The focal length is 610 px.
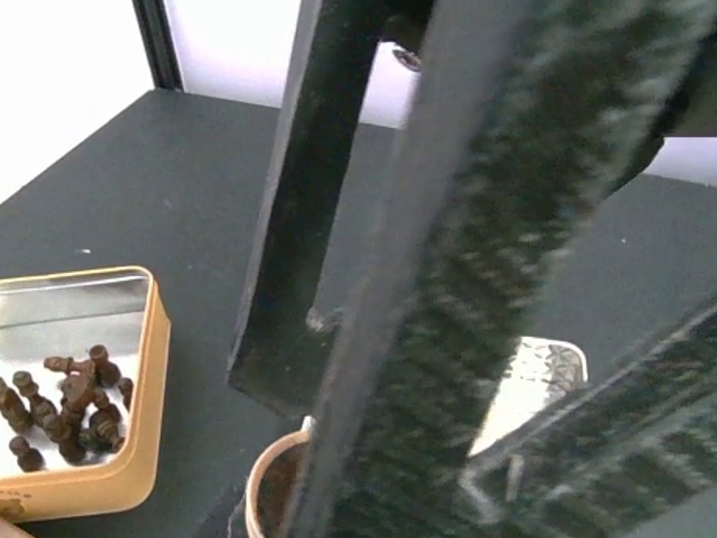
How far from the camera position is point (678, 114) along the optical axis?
103mm

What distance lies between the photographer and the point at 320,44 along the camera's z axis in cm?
8.7

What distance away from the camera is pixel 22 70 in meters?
0.664

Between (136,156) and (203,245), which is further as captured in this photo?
(136,156)

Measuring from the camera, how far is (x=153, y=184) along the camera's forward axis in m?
0.663

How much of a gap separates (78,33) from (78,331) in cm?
41.4

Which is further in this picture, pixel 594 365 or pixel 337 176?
pixel 594 365

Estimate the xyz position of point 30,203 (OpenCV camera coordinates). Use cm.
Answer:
(-36.2, -7.3, 65.0)

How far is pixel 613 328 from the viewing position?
0.493 m

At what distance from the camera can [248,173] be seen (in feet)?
2.200

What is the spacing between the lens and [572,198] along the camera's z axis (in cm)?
3.9

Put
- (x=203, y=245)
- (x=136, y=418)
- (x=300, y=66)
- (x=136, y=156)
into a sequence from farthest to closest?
(x=136, y=156), (x=203, y=245), (x=136, y=418), (x=300, y=66)

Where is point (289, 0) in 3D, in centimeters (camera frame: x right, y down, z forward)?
(-8.3, -31.7, 73.7)

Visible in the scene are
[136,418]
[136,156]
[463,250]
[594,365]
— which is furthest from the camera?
[136,156]

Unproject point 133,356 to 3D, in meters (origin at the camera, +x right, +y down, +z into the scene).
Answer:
(-0.181, 0.070, 0.476)

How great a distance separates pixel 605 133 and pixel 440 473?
27mm

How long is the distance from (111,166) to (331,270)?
32.4 cm

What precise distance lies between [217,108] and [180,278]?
1.044 ft

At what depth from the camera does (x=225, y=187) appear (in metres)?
0.652

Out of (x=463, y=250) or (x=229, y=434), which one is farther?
(x=229, y=434)

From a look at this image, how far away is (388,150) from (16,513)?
498 mm

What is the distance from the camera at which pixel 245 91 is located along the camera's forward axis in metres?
0.844

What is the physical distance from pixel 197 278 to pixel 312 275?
1.562 feet
